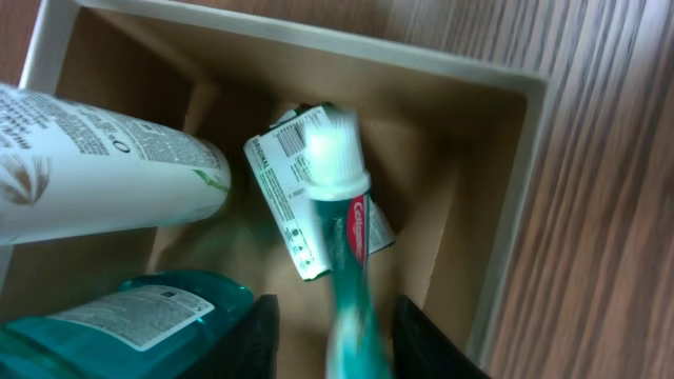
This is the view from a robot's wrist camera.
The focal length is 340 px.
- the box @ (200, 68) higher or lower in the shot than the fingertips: higher
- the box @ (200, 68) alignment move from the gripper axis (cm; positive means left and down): 7.7, -4.9
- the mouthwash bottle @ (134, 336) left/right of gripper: left
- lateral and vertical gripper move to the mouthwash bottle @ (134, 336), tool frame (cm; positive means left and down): 7.7, 3.6
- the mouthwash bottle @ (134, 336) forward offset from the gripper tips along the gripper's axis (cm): 2.1
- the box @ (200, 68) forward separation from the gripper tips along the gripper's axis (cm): 13.2
